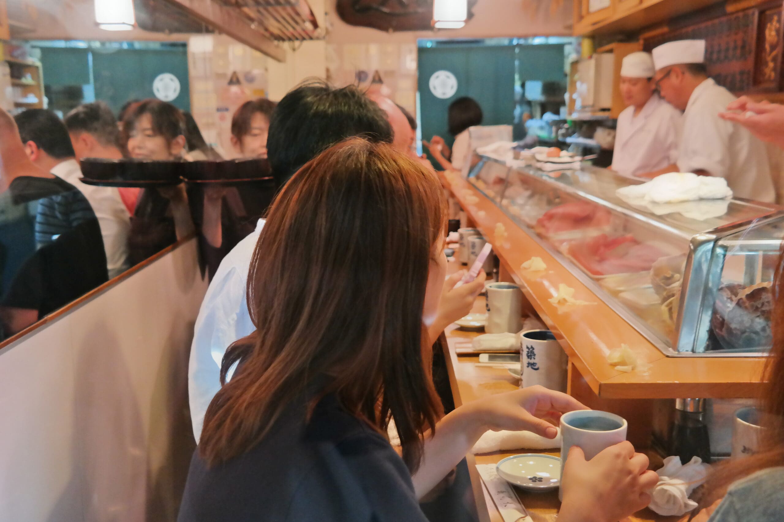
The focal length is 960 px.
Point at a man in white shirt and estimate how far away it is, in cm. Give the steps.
Pixel: (235, 265)
Edges: (194, 437), (360, 93)
Apparent size = √((360 - 194)² + (437 - 93)²) = 382 px
Real size ≈ 66.7 cm
Depth = focal length × real size / apparent size = 960 × 66.7 / 382 = 167.6 cm
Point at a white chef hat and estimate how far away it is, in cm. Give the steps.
Pixel: (679, 53)
Edges: (653, 58), (704, 48)
Apparent size = √((704 - 653)² + (58 - 48)²) = 52 px
Real size ≈ 18.8 cm
Depth = focal length × real size / apparent size = 960 × 18.8 / 52 = 347.1 cm
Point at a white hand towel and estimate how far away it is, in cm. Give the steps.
Pixel: (514, 441)
Edges: (473, 444), (560, 440)
Apparent size = √((560 - 473)² + (444 - 440)²) = 87 px
Real size ≈ 13.9 cm
Depth = focal length × real size / apparent size = 960 × 13.9 / 87 = 153.4 cm
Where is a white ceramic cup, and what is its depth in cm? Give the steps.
Pixel: (589, 434)
Edges: (560, 451), (619, 416)
Apparent size = √((619 - 560)² + (451 - 416)²) = 69 px
Real size ≈ 9.1 cm
Depth = focal length × real size / apparent size = 960 × 9.1 / 69 = 126.6 cm
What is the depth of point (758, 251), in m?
1.410
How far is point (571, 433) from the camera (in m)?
1.268
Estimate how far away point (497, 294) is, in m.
1.973
